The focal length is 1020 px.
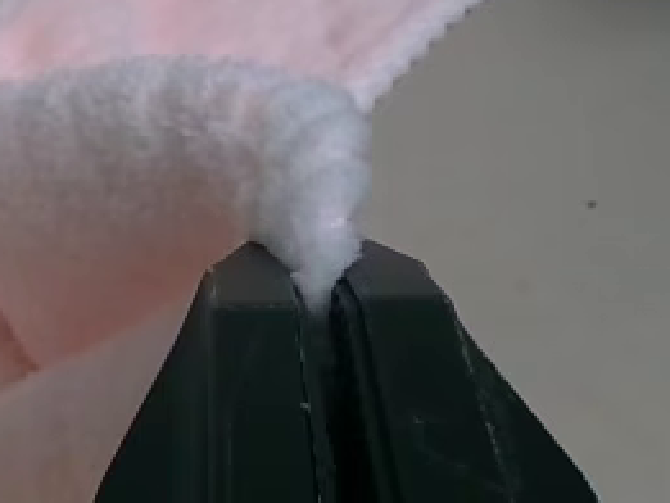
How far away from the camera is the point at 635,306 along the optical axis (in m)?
0.249

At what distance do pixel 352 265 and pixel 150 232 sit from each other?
0.122ft

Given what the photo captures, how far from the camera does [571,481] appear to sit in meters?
0.068

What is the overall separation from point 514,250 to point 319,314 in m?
0.179

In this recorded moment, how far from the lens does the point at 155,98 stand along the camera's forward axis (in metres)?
0.109

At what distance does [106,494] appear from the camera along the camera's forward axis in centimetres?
6.5

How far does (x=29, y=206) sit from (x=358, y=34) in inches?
6.74

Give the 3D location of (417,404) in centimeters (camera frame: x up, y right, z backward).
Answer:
(-1.0, 0.5, -7.0)

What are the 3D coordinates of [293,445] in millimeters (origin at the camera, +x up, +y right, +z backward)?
(-12, -3, -67)

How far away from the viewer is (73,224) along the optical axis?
125mm

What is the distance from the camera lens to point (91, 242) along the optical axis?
125mm

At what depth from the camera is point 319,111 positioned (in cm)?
9.8

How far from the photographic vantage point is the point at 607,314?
24.7 centimetres

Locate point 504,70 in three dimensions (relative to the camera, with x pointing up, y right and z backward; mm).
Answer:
(51, 47, -293)

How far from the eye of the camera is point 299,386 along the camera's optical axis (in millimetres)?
71

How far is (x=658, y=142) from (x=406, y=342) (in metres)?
0.224
